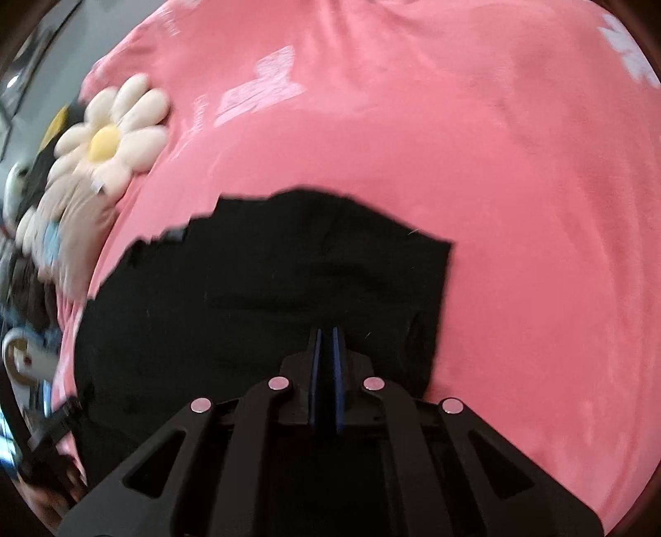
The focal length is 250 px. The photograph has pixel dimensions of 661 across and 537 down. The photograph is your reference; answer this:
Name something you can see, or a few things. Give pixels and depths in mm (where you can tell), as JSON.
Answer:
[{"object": "pink blanket", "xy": [495, 186], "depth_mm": 152}, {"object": "flower cushion", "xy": [110, 136]}]

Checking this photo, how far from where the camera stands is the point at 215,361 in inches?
4.84

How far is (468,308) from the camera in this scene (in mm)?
113

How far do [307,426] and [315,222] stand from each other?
0.359 ft

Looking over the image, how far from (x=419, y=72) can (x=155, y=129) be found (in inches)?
26.05

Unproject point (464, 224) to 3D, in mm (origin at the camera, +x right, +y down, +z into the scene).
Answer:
(80, -27, 139)

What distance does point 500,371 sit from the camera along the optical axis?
0.305 ft

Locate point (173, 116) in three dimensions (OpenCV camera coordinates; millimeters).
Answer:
(-451, -436, 520)

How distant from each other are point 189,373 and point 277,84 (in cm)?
52.4

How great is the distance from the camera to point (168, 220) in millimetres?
235

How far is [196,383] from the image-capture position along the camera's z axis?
0.390ft

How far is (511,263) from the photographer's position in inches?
4.71

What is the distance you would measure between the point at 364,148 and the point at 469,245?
0.121m

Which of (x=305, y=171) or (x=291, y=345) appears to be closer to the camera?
(x=291, y=345)

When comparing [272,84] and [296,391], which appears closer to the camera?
[296,391]

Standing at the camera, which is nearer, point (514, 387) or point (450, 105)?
point (514, 387)

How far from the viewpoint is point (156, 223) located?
250 millimetres

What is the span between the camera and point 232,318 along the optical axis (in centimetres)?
13.2
